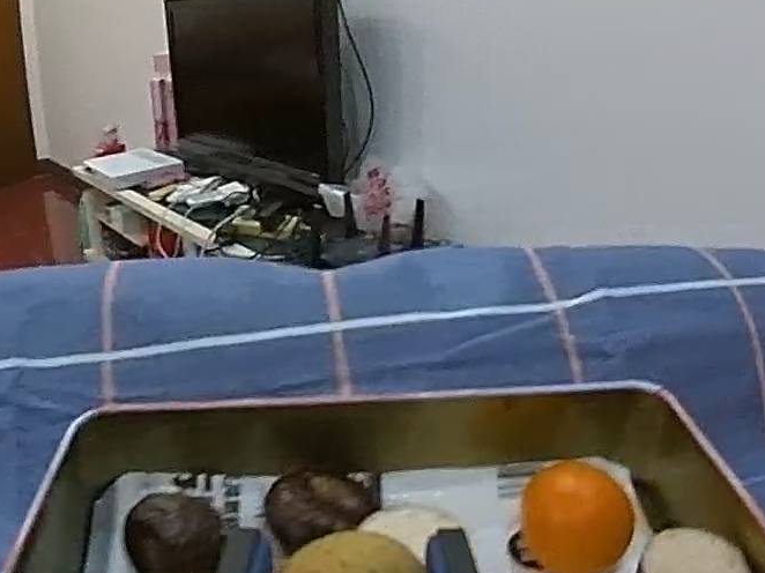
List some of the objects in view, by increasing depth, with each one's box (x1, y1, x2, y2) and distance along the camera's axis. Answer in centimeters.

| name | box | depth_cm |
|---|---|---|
| white round object | [358, 506, 461, 563] | 19.2 |
| dark brown round fruit | [265, 470, 379, 555] | 20.4 |

